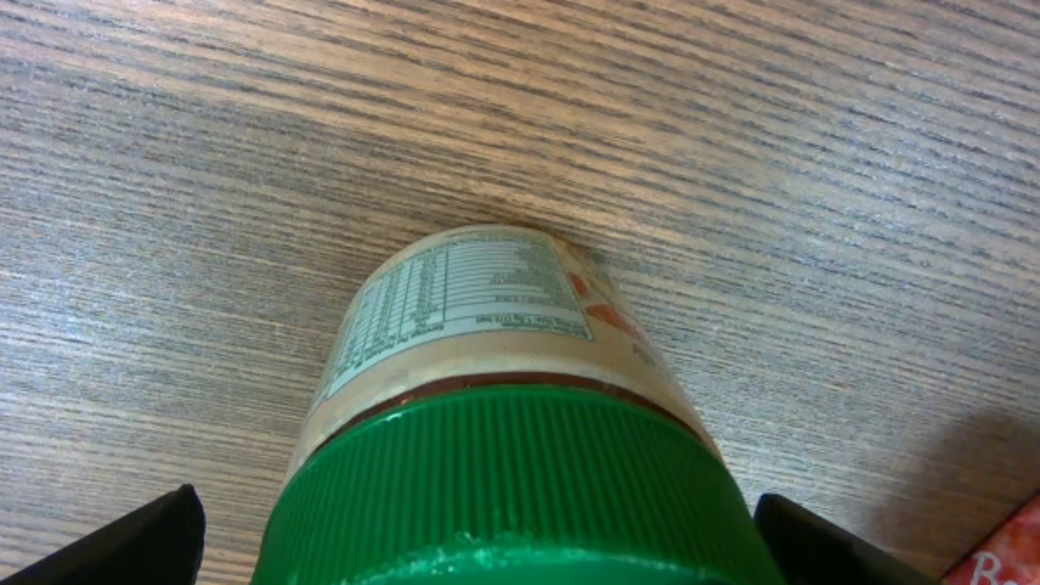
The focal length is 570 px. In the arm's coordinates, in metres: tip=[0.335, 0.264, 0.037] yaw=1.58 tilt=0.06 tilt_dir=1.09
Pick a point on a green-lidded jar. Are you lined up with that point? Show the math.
Green-lidded jar: pixel (510, 496)
Where the gripper would land: (465, 370)
Gap right in the picture ≈ 0.002 m
Gap up in the picture ≈ 0.034 m (measured in the arm's xy plane; from this camera angle, the point appears below the landing spot)
Picture right, in the arm's axes = (cos(yaw), sin(yaw)) = (cos(1.58), sin(1.58)) = (-0.009, 1.000)
Picture up, in the arm's axes = (-sin(yaw), cos(yaw)) = (-1.000, -0.009)
Move = gap right × picture right + gap up × picture up = 0.002 × (-0.009, 1.000) + 0.034 × (-1.000, -0.009) = (-0.034, 0.002) m
Goal = tip + move = (0.335, 0.264) + (-0.034, 0.002) = (0.301, 0.266) m
Length of the move = √((-0.034)² + 0.002²) = 0.034 m
Lined up (within 0.02 m)? 0.034 ≥ 0.02, so no
